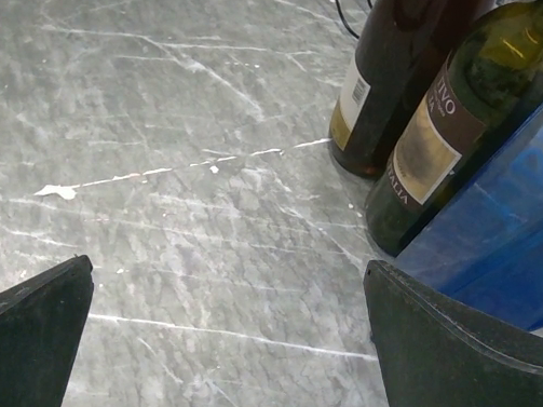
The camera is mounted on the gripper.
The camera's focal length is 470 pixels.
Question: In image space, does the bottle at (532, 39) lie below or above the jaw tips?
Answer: above

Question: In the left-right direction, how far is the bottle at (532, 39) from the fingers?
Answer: right 14.1 cm

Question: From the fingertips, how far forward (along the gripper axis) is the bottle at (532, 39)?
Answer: 12.1 cm

